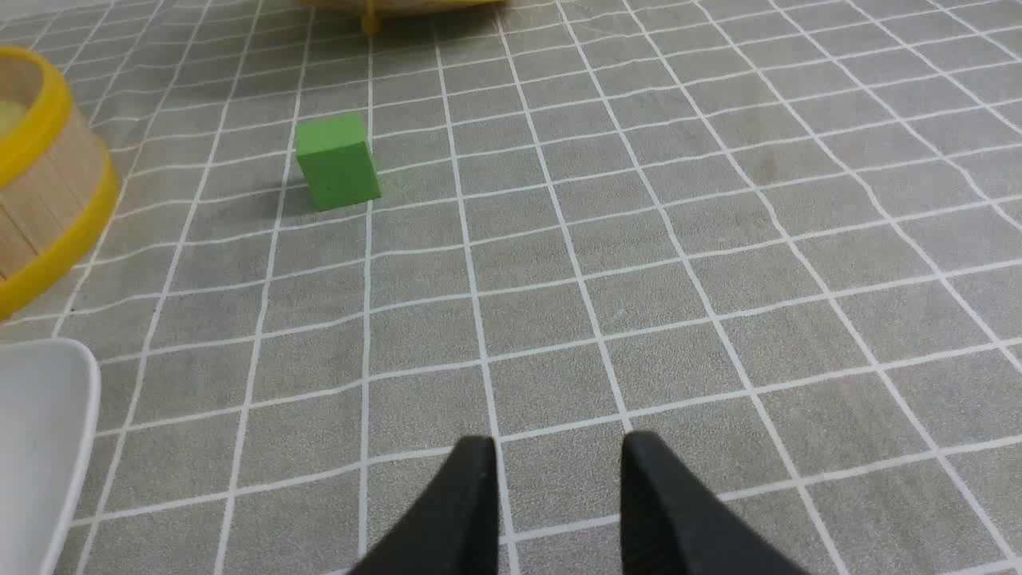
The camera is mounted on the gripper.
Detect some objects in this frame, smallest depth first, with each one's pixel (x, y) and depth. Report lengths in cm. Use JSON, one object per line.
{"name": "white plate", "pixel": [49, 390], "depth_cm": 28.8}
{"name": "yellow and wooden container", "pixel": [60, 184], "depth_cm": 37.0}
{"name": "green block", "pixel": [334, 156], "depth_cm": 37.1}

